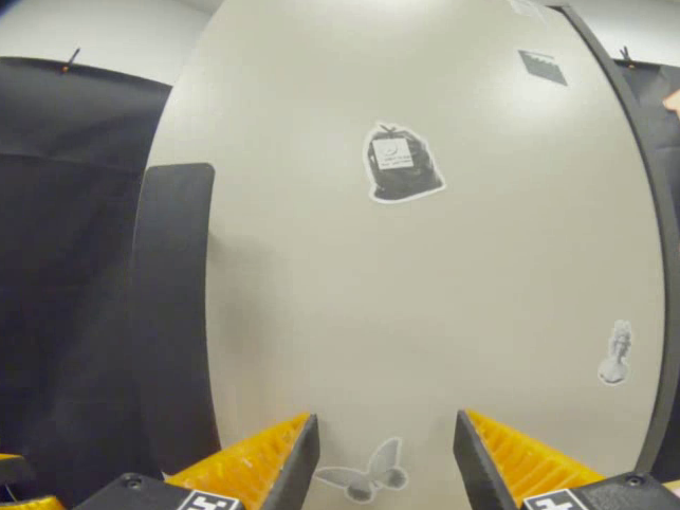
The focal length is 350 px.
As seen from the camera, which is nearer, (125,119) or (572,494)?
(572,494)

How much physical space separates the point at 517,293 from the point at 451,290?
0.142ft

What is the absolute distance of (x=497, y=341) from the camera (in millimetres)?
174

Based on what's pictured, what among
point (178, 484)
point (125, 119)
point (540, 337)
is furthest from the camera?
point (125, 119)

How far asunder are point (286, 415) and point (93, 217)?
1210mm

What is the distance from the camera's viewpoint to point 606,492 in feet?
0.15

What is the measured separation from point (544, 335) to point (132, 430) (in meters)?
0.78

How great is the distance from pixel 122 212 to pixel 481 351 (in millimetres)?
1189

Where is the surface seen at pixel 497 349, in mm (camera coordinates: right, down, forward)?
(90, 61, 173)

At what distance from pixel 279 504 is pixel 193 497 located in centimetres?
2.8

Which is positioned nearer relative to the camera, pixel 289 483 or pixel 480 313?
pixel 289 483

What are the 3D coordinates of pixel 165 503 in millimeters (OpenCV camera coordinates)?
(-50, 71, 57)

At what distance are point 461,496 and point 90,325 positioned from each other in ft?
3.74

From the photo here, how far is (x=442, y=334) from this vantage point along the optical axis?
17.5 centimetres

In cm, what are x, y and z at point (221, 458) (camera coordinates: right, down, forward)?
(-4.6, 8.1, 9.6)

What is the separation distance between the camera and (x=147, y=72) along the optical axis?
97.8cm

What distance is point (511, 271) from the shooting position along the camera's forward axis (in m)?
0.18

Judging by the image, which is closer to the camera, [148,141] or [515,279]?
[515,279]

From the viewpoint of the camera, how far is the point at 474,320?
17.7cm

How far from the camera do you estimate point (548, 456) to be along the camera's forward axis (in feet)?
0.26

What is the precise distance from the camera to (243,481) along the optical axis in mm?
83

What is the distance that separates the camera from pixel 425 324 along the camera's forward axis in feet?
0.58

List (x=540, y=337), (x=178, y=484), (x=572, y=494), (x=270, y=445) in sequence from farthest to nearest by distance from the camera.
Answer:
(x=540, y=337)
(x=270, y=445)
(x=178, y=484)
(x=572, y=494)
